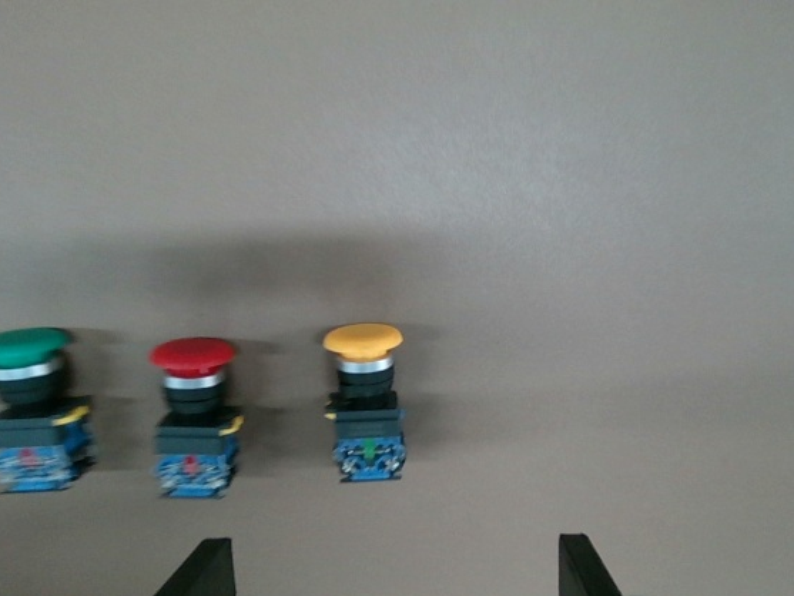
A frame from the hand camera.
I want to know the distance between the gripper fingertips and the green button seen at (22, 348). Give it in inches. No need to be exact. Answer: The green button seen at (22, 348) is 9 inches away.
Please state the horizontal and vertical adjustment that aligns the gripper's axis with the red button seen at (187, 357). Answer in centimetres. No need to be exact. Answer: The sideways and vertical offset from the gripper's axis to the red button seen at (187, 357) is 11 centimetres to the left and 4 centimetres up.
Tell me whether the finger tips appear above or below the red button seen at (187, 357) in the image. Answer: The finger tips appear below the red button seen at (187, 357) in the image.
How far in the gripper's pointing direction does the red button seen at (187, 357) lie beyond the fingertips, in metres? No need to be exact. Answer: About 0.11 metres along the axis.
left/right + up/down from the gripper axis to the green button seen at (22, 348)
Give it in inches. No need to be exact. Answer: The alignment correction needed for the green button seen at (22, 348) in the gripper's own frame is 7 inches to the left and 2 inches up.
